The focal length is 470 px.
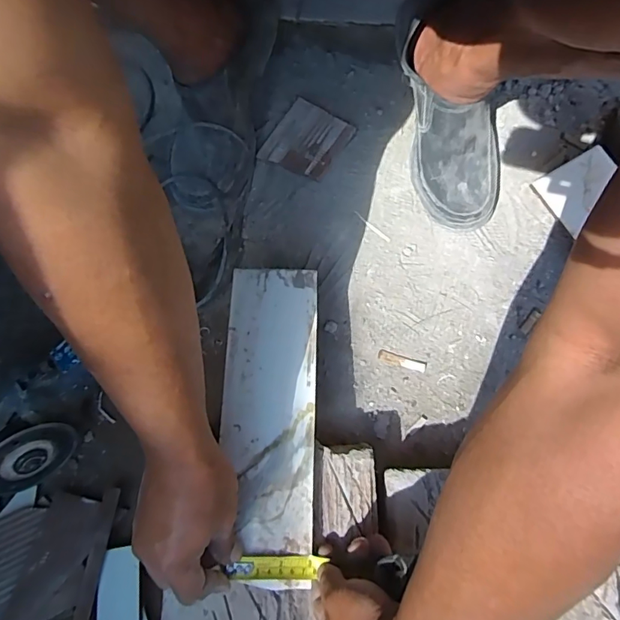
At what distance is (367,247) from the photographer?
0.575 m

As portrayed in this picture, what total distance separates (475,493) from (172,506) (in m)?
0.226

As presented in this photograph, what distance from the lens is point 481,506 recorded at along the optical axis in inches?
8.79

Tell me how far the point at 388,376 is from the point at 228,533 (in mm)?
248

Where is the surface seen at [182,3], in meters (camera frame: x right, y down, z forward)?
(-0.126, -0.303, 0.463)

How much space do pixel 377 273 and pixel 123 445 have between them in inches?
14.06

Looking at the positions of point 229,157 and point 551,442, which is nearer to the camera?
point 551,442

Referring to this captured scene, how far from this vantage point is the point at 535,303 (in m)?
0.553

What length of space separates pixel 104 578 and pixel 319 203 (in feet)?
1.564

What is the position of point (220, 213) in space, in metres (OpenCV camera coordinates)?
(-0.109, -0.117, 0.568)

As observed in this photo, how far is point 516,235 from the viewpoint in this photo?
0.583 m

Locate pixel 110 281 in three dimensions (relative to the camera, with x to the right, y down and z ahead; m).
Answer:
(-0.109, -0.016, 0.257)

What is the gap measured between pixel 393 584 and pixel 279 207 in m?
0.419

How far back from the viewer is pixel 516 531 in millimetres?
207

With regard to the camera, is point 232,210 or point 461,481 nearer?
point 461,481

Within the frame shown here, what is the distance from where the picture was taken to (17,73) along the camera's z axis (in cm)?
18.7

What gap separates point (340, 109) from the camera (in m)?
0.607

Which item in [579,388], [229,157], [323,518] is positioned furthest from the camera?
[229,157]

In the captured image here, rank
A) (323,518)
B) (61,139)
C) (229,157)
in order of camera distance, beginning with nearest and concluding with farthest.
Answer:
(61,139) < (323,518) < (229,157)

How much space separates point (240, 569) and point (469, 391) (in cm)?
30.7

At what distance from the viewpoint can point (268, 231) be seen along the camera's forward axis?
58.3 centimetres

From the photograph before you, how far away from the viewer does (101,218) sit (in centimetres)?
24.4

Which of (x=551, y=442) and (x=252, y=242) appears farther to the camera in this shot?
(x=252, y=242)
